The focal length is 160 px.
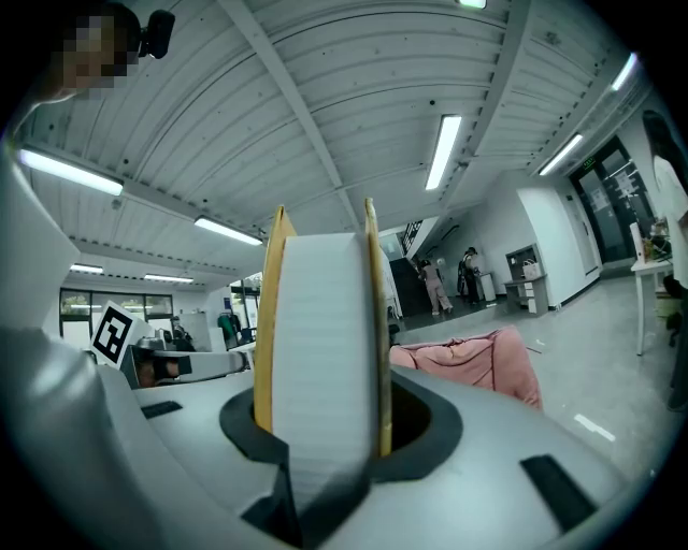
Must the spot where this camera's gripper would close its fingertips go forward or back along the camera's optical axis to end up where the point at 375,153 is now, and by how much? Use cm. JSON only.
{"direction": "forward", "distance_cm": 164.4}

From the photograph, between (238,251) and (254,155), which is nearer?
(254,155)

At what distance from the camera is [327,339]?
77 millimetres

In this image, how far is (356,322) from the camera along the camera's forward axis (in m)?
0.080

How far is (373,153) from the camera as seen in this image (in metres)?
1.745

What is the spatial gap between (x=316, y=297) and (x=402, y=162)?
2686 millimetres

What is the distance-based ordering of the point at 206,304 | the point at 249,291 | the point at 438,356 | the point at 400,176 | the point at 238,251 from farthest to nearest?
the point at 249,291 → the point at 206,304 → the point at 238,251 → the point at 400,176 → the point at 438,356

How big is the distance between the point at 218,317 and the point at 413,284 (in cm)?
675.4

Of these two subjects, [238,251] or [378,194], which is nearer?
[378,194]

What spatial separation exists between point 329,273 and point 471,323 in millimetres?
4015

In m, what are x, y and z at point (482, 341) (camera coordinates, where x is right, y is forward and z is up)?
(0.633, 0.591, -0.281)

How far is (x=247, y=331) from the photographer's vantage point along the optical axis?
5.081 m

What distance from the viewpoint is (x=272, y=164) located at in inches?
62.05

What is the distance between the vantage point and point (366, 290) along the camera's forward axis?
0.086 metres

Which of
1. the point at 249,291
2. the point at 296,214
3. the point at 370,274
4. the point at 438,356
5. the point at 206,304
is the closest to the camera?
the point at 370,274

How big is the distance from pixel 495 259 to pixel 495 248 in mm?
268

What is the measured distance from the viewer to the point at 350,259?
9.1 cm

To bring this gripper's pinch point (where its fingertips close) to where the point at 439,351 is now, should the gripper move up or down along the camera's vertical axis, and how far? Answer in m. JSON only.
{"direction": "down", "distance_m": 0.294}

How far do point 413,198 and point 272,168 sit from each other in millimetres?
2631

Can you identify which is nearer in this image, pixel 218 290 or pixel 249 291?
pixel 218 290

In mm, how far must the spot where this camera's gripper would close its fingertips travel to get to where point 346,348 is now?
38

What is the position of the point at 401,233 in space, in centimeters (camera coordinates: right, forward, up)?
(219.6, 597.9, 181.4)

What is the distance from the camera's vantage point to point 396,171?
2094mm

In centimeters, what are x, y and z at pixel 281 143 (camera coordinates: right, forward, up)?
(-67.1, 133.9, 144.1)

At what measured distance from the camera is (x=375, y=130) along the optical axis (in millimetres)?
1418

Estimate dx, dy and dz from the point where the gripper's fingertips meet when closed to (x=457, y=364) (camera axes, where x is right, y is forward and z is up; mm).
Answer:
(518, 495, -331)

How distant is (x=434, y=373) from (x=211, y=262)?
4.577m
